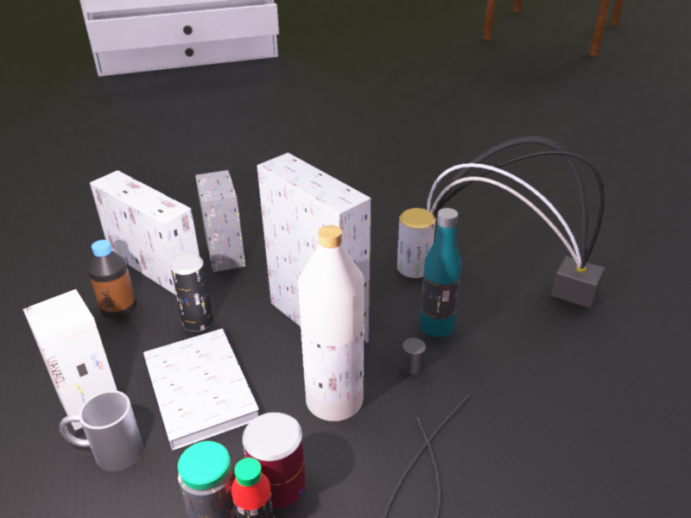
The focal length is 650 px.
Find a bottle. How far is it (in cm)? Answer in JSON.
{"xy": [332, 329], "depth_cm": 85.2}
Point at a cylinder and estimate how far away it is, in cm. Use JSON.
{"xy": [413, 356], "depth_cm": 101.1}
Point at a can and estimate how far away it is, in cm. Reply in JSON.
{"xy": [277, 455], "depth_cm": 78.4}
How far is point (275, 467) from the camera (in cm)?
79.1
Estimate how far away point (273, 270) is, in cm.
111.8
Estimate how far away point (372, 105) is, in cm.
188.7
